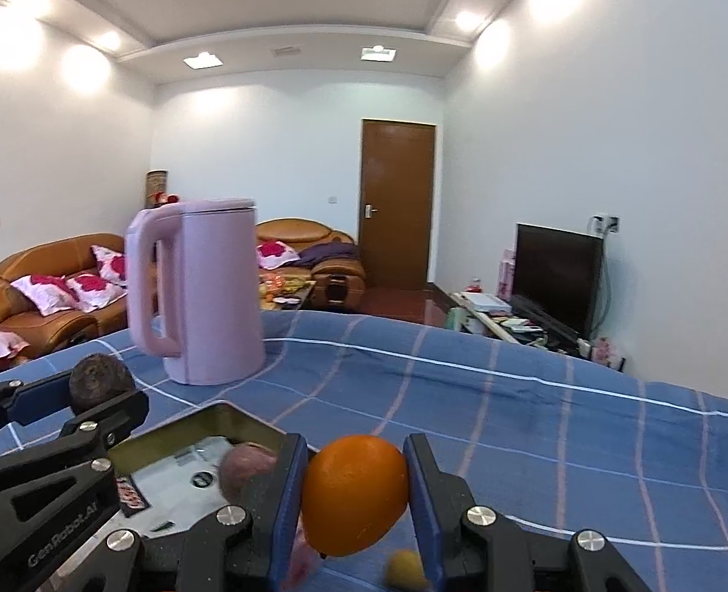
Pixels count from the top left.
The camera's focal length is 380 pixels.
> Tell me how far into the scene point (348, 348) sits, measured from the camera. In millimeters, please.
Roughly 446 millimeters
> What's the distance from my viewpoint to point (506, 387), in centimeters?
Roughly 35.6 centimeters
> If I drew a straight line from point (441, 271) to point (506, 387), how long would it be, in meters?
Roughly 3.904 meters
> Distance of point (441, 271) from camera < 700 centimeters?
Yes
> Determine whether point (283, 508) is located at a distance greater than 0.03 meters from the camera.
Yes
